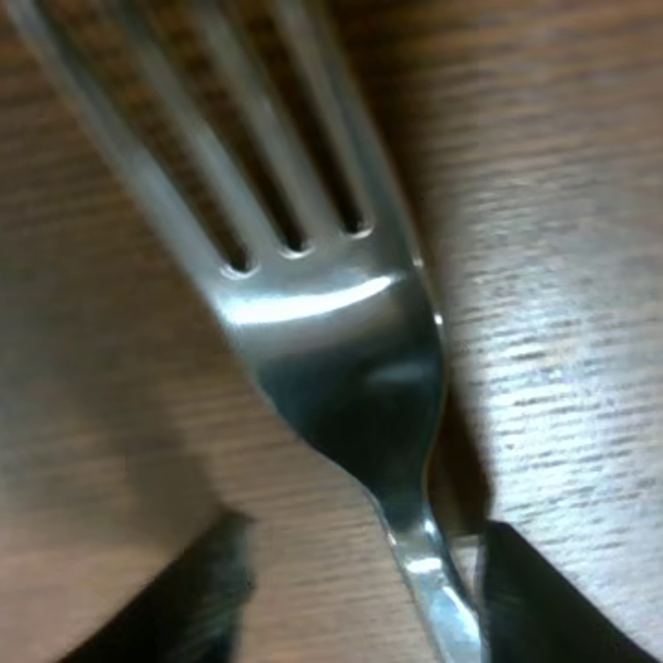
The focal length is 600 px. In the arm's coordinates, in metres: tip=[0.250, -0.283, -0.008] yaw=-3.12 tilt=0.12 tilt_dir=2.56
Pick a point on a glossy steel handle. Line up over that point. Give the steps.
Glossy steel handle: pixel (448, 614)
Going straight down, the gripper lands at: (353, 536)
Offset right in the picture ≈ 0.017 m
Offset up in the picture ≈ -0.016 m
Picture right, in the arm's axes = (cos(yaw), sin(yaw)) = (cos(-3.12), sin(-3.12)) = (-1.000, -0.022)
Picture up, in the arm's axes = (-sin(yaw), cos(yaw)) = (0.022, -1.000)
Move = offset right · picture right + offset up · picture up = 0.017 · (-1.000, -0.022) + (-0.016) · (0.022, -1.000) = (-0.017, 0.016) m
Goal = tip + move = (0.250, -0.283) + (-0.017, 0.016) = (0.233, -0.267) m
Distance to move = √((-0.017)² + 0.016²) = 0.023 m
Already lined up (within 0.02 m)? 0.023 ≥ 0.02, so no
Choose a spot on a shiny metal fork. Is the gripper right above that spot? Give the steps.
Shiny metal fork: pixel (326, 312)
Going straight down, the gripper lands at: (353, 536)
Offset right in the picture ≈ -0.003 m
Offset up in the picture ≈ 0.043 m
Picture right, in the arm's axes = (cos(yaw), sin(yaw)) = (cos(-3.12), sin(-3.12)) = (-1.000, -0.022)
Picture up, in the arm's axes = (-sin(yaw), cos(yaw)) = (0.022, -1.000)
Move = offset right · picture right + offset up · picture up = -0.003 · (-1.000, -0.022) + 0.043 · (0.022, -1.000) = (0.004, -0.043) m
Goal = tip + move = (0.250, -0.283) + (0.004, -0.043) = (0.254, -0.326) m
Distance to move = √(0.004² + (-0.043)²) = 0.043 m
Lined up (within 0.02 m)? 0.043 ≥ 0.02, so no
